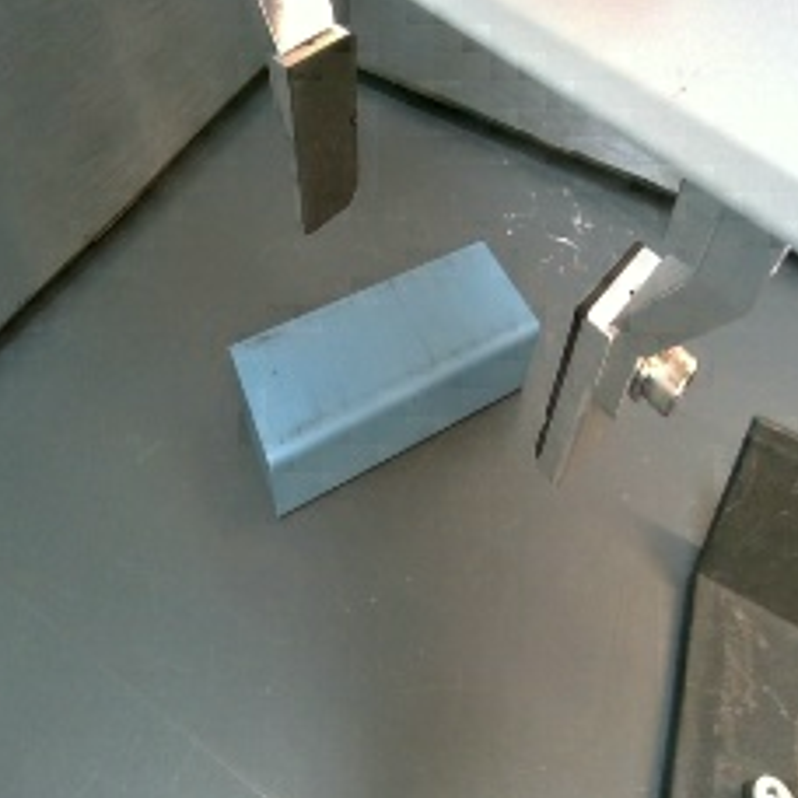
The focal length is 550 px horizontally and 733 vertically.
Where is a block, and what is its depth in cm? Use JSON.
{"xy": [344, 386], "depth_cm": 17.5}
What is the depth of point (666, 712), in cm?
15.8
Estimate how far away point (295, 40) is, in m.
0.12
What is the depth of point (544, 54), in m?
0.07
